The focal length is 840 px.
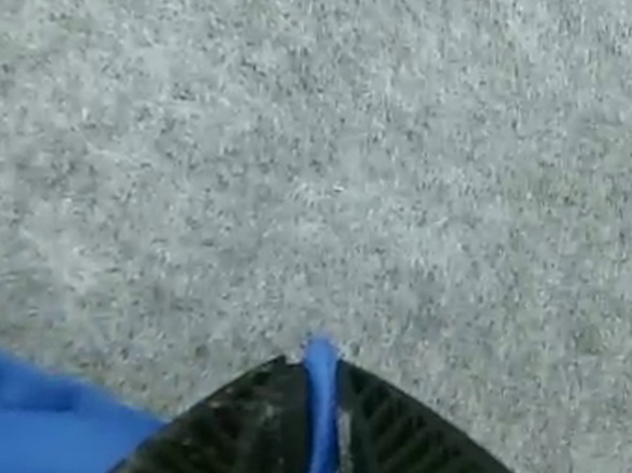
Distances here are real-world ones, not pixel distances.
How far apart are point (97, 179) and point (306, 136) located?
0.046 m

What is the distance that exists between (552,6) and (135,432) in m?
0.145

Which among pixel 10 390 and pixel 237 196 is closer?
pixel 10 390

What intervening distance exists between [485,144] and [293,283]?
60 mm

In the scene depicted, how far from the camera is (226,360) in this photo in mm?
177

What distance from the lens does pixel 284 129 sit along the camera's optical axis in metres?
0.188

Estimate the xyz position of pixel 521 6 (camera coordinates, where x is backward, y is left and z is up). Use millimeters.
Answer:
(-211, -51, 58)

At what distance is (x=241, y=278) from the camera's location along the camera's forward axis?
18.1 centimetres

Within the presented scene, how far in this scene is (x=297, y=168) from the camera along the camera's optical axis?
0.615 ft

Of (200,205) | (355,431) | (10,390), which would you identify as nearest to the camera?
(355,431)

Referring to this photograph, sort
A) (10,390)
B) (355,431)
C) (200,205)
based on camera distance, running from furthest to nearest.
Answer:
1. (200,205)
2. (10,390)
3. (355,431)

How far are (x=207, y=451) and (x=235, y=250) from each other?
74 mm

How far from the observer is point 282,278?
18.3 centimetres

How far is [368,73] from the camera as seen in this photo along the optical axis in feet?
0.644

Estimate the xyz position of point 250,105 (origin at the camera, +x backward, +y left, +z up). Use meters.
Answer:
(-0.186, 0.014, 0.029)

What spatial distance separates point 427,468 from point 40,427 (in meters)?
0.076

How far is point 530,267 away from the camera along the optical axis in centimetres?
20.3

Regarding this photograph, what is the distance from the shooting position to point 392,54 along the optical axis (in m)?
0.199

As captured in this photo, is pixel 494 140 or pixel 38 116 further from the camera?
pixel 494 140

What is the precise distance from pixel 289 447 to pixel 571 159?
0.120 metres

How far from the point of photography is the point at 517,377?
0.650ft

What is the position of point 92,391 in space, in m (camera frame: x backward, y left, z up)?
(-0.163, 0.042, -0.030)
